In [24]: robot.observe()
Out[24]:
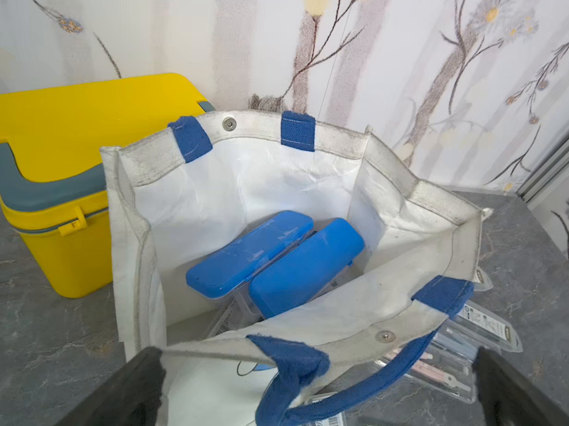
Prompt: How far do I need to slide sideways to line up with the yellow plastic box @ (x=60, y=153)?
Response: left by 22.3 cm

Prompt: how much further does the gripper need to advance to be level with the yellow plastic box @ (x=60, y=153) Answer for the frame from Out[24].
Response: 18.9 cm

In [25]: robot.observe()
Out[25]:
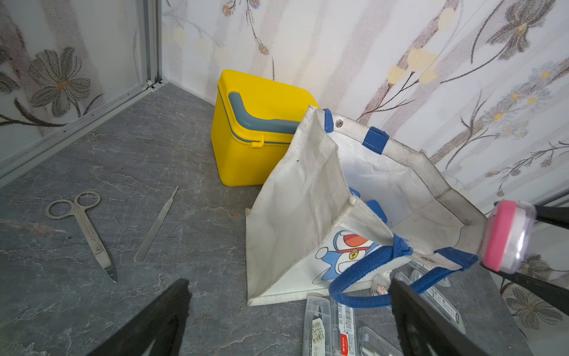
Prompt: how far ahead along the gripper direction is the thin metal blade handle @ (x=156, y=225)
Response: 17.0 cm

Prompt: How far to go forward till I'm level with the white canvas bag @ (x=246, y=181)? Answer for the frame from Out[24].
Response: 24.1 cm

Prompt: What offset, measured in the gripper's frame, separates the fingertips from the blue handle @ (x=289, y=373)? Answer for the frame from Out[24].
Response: left by 1.4 cm, then down by 5.6 cm, then forward by 3.4 cm

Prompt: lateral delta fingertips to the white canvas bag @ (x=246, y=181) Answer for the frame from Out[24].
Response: left by 7.8 cm

